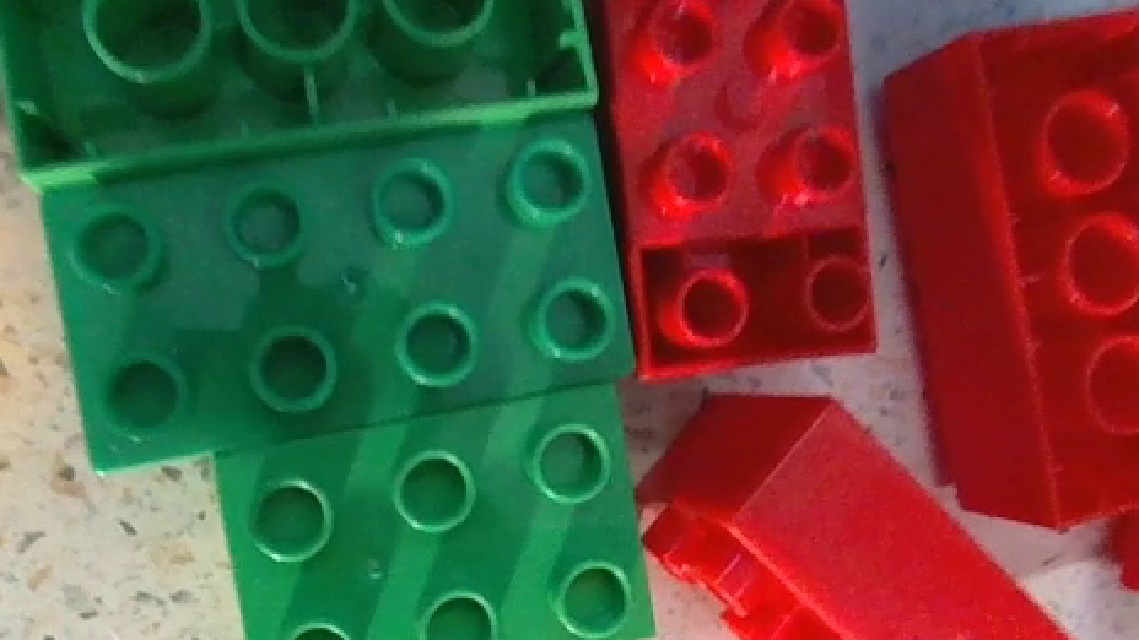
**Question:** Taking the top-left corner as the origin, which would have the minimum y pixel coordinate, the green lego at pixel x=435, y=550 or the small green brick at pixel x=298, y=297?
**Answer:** the small green brick

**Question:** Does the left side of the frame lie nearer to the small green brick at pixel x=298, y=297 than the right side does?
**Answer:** yes

